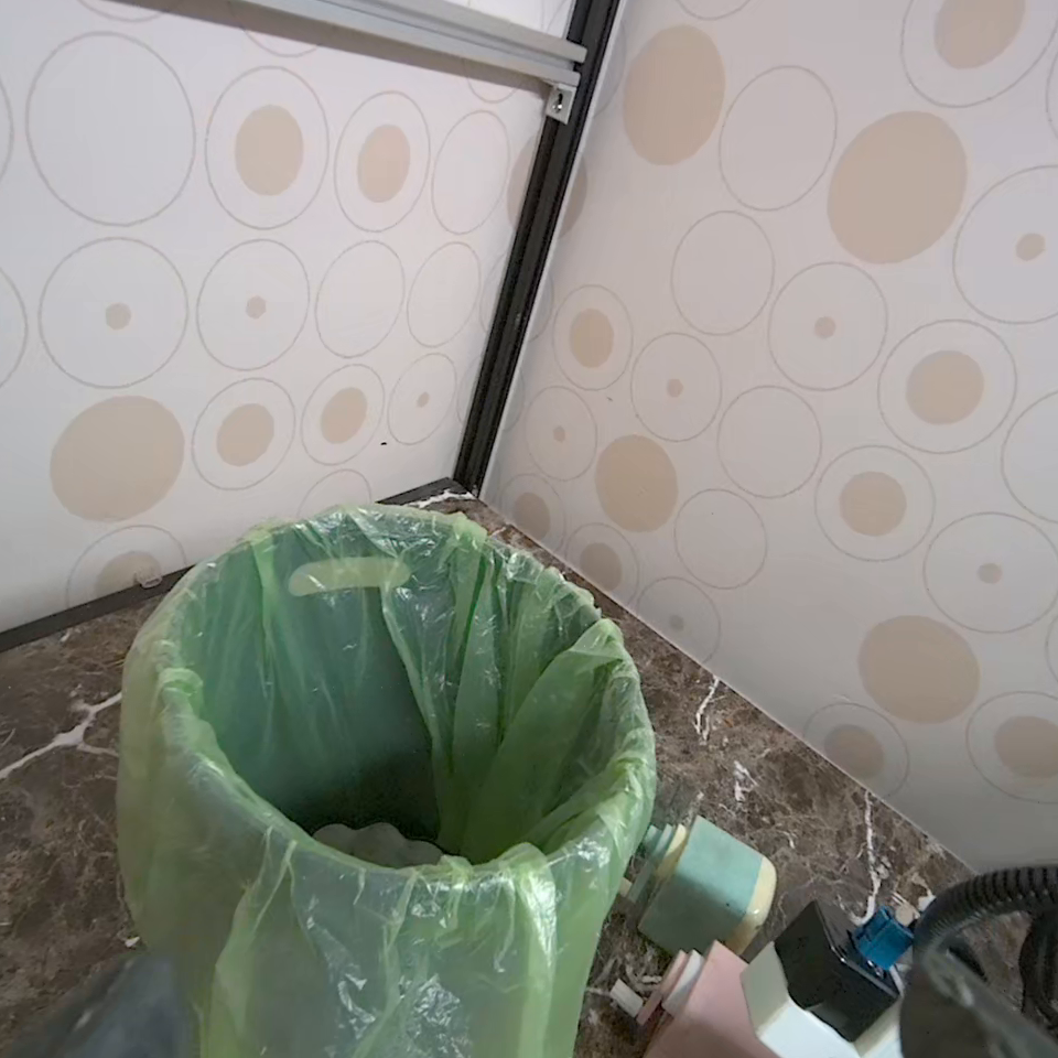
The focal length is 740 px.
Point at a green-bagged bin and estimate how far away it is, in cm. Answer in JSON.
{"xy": [368, 673], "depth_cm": 40.2}
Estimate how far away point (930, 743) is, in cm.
72.6
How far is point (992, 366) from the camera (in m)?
0.60
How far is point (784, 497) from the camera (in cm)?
74.4
